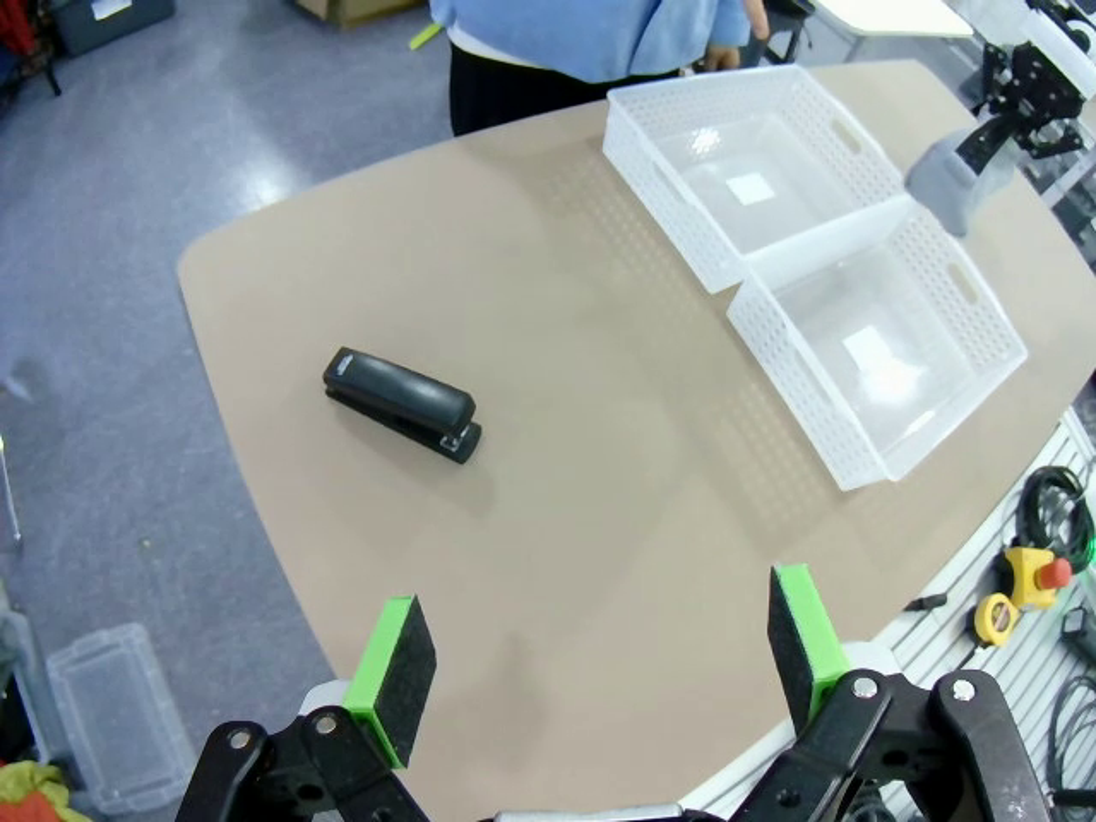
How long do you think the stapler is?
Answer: about 12.0 centimeters
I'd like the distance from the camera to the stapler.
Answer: about 40.6 centimeters
